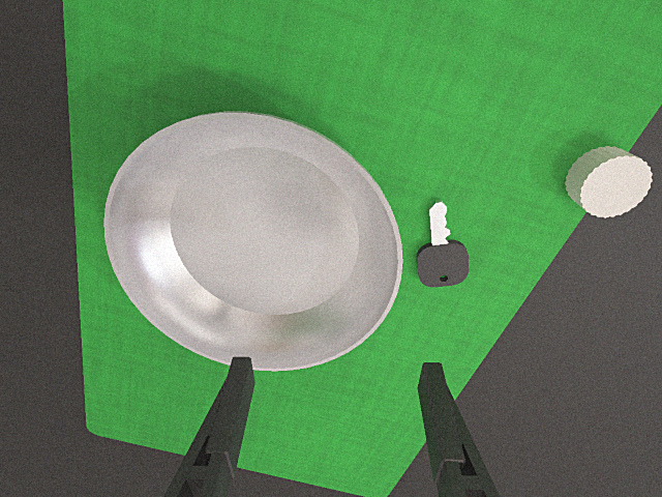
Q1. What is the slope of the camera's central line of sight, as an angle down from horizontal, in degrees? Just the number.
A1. 60

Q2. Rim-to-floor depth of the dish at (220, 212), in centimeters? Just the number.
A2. 2.2

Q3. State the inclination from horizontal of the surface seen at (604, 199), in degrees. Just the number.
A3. 0

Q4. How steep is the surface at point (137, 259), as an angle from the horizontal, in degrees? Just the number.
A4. 58

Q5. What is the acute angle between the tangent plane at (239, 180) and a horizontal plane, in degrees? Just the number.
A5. 0

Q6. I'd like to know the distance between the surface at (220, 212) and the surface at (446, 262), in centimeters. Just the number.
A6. 10.8

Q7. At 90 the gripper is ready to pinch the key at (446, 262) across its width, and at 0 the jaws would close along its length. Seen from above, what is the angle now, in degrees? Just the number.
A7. 78

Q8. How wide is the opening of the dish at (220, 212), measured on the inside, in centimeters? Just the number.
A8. 12.2

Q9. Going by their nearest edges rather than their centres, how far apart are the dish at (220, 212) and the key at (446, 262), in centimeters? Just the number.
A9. 1.7

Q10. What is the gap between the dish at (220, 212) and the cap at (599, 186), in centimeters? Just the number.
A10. 7.2

